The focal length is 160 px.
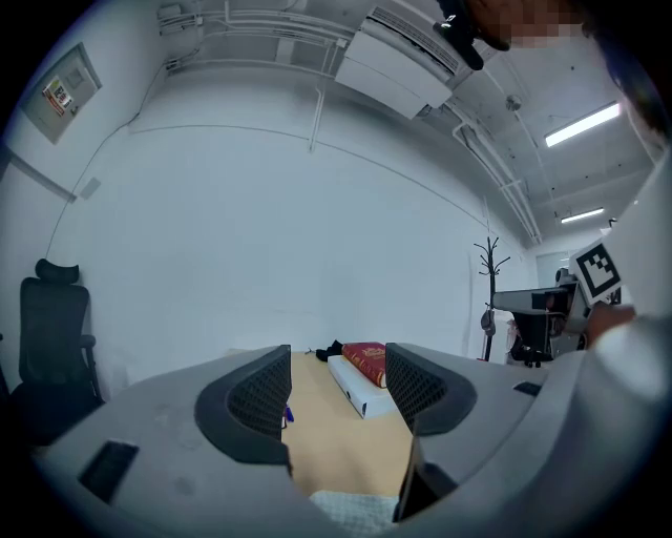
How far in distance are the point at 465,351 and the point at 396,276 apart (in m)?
1.276

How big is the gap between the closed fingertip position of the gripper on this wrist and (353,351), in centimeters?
50.2

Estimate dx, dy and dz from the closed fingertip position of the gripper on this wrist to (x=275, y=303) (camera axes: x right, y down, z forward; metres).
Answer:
(-0.328, 0.119, 0.650)

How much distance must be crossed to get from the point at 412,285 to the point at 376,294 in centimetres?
32.1

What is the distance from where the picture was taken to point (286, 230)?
32.08 inches

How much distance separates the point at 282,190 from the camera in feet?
2.714

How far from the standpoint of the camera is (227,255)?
27.28 inches

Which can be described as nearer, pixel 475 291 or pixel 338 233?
pixel 338 233

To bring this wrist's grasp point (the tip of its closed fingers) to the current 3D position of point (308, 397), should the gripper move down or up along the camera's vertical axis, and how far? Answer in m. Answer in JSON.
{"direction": "down", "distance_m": 0.341}

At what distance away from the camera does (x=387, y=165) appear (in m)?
1.160

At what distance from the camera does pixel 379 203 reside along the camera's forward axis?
1.067 metres

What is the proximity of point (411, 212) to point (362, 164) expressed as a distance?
53.4 centimetres

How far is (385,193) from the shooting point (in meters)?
1.102

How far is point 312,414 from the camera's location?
0.330 meters

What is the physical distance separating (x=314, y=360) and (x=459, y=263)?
1559mm

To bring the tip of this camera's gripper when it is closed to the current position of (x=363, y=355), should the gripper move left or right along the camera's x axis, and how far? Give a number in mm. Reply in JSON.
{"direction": "right", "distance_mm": 77}

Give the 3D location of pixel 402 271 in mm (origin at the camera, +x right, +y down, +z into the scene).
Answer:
(445, 18, 1070)

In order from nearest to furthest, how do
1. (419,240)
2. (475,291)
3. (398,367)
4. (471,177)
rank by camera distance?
1. (398,367)
2. (419,240)
3. (475,291)
4. (471,177)

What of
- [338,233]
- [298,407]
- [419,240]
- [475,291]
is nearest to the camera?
[298,407]

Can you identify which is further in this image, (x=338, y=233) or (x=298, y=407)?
(x=338, y=233)

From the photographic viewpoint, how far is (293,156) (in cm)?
87.1

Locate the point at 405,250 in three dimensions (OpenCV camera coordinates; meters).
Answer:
(0.486, -0.134, 1.104)

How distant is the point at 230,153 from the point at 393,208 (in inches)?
45.47

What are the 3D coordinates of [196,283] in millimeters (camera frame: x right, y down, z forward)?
(-696, 69, 623)

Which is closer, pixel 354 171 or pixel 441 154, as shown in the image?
pixel 354 171

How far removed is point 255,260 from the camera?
29.29 inches

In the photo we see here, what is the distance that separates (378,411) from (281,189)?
1.061m
